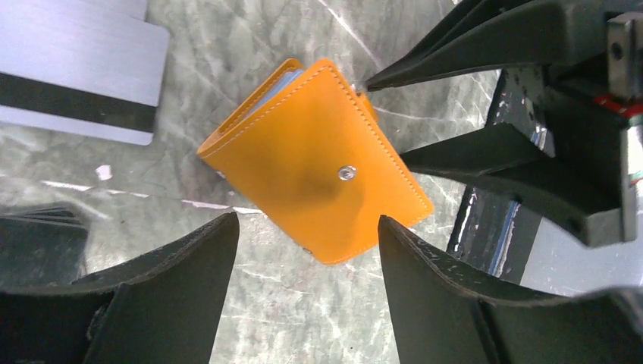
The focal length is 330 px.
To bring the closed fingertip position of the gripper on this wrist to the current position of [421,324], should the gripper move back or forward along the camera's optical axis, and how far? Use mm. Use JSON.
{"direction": "back", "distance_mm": 63}

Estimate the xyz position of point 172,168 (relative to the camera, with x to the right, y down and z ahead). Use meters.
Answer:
(-0.075, -0.008, 0.166)

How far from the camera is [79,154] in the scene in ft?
0.479

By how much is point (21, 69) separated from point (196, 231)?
9.8cm

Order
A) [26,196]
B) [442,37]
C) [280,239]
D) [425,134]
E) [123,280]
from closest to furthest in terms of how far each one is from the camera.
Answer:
[123,280], [26,196], [442,37], [280,239], [425,134]

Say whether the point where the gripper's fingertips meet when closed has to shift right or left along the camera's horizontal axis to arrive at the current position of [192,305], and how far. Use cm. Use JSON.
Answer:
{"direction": "left", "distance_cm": 3.2}

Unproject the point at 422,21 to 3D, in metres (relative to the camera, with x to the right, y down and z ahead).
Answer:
(0.069, -0.110, 0.220)

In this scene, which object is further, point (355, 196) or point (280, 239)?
point (280, 239)

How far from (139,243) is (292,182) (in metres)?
0.084

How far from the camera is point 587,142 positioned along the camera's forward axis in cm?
13.7

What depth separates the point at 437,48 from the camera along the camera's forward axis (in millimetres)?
178

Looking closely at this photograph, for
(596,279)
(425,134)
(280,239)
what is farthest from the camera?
(596,279)

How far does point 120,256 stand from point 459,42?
7.57 inches

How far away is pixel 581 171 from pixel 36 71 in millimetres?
238

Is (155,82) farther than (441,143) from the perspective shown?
No

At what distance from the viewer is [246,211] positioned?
18.9 cm

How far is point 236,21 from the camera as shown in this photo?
0.542 ft

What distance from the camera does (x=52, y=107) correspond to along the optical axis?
0.135m

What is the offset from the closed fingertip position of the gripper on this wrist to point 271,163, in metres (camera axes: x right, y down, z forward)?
(-0.018, -0.027, 0.009)

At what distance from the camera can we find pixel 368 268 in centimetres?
24.4

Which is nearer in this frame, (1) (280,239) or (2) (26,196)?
(2) (26,196)

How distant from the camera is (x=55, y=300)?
47 millimetres

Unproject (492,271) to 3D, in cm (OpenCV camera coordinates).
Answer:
(16.8, 8.6, 31.7)

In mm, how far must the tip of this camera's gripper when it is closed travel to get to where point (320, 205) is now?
27

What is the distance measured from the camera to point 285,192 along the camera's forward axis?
17.0cm

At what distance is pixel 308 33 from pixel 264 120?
0.233 feet

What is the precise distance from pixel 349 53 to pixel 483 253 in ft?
0.743
